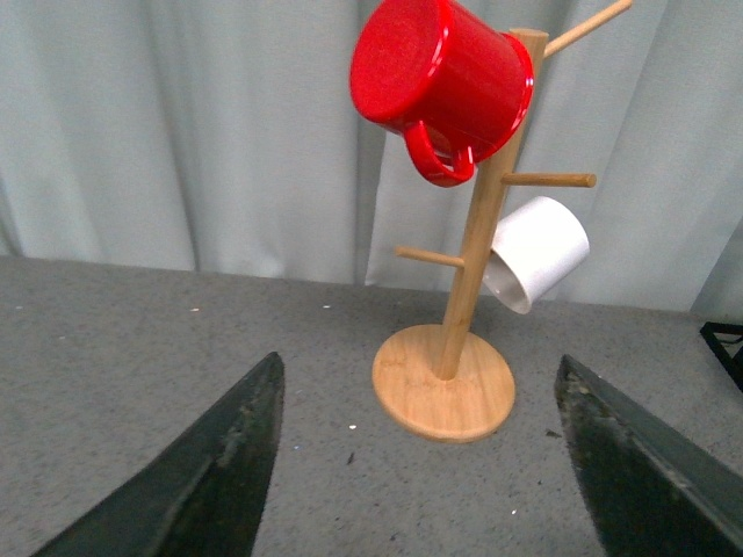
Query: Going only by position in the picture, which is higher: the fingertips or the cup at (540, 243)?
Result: The cup at (540, 243)
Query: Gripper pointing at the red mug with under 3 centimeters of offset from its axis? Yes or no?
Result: No
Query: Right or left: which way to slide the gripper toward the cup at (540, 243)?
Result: Right
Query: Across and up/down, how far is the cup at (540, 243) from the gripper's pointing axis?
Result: Right by 11.2 centimeters, down by 7.4 centimeters
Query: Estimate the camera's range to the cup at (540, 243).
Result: 33.4 centimeters
